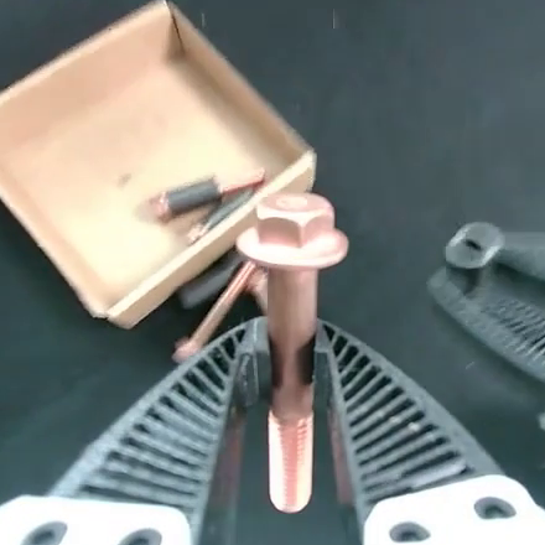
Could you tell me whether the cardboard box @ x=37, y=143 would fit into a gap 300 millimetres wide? Yes
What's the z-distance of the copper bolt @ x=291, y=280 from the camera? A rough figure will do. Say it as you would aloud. One hundred sixteen millimetres
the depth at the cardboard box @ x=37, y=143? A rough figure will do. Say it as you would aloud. Three hundred ninety-two millimetres
